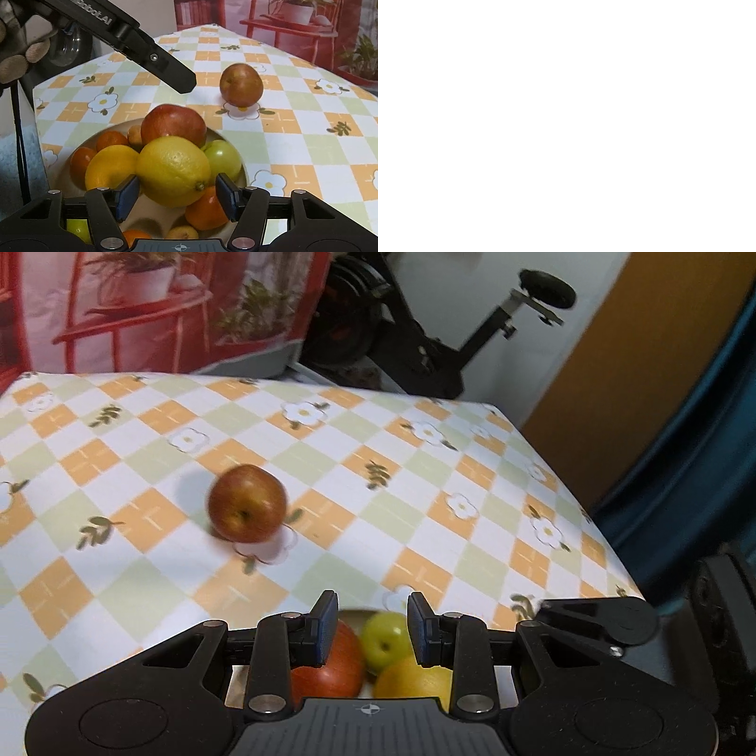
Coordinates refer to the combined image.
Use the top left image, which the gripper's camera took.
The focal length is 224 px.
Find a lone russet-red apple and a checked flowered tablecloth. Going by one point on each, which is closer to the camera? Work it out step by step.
Lone russet-red apple: pixel (241, 89), depth ≈ 29.3 cm
Checked flowered tablecloth: pixel (323, 144), depth ≈ 24.9 cm
Comparison: 24.9 < 29.3
Closer to the camera: checked flowered tablecloth
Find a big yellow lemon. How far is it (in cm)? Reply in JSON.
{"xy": [173, 171], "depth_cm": 13.5}
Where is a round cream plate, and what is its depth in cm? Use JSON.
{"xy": [244, 174], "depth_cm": 20.2}
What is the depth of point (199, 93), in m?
0.363
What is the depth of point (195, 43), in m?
0.545
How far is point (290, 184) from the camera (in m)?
0.213
